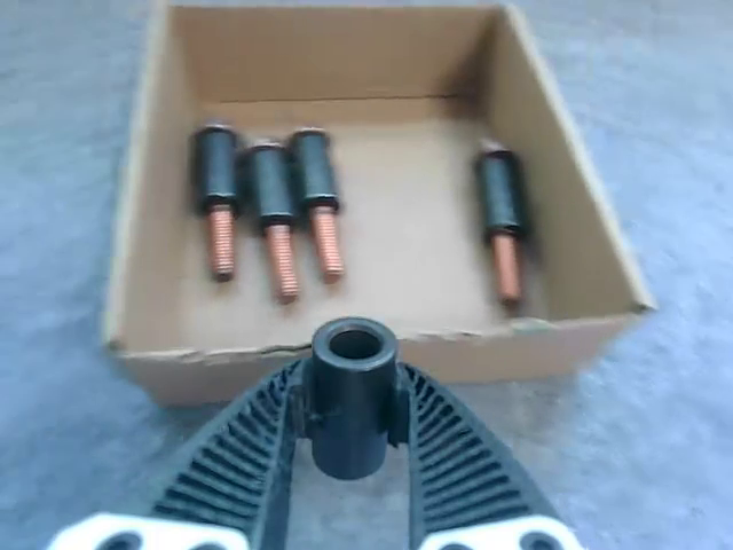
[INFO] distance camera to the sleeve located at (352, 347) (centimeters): 12.3
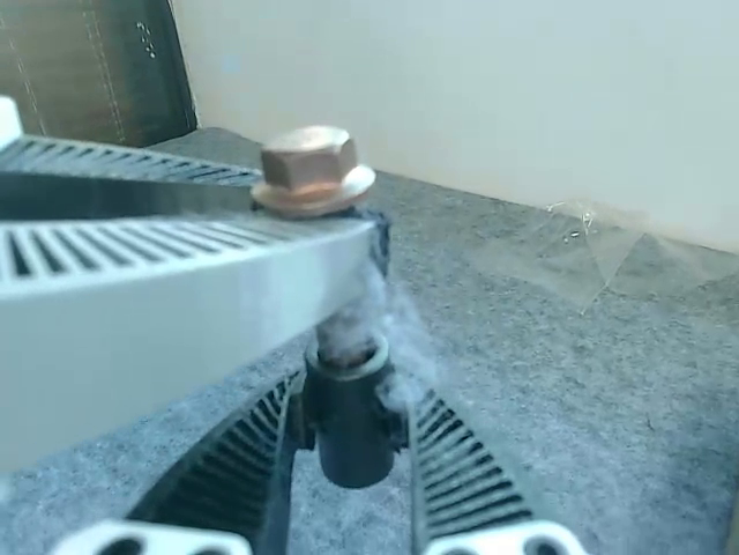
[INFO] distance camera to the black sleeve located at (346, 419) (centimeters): 11.0
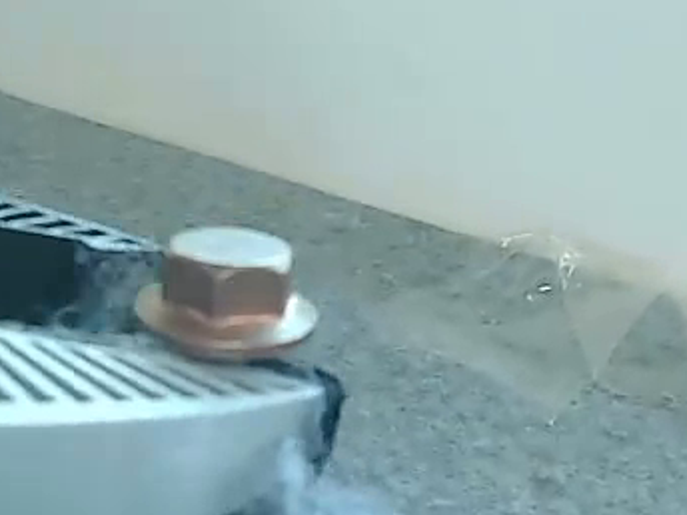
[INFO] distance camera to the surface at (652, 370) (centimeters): 41.3
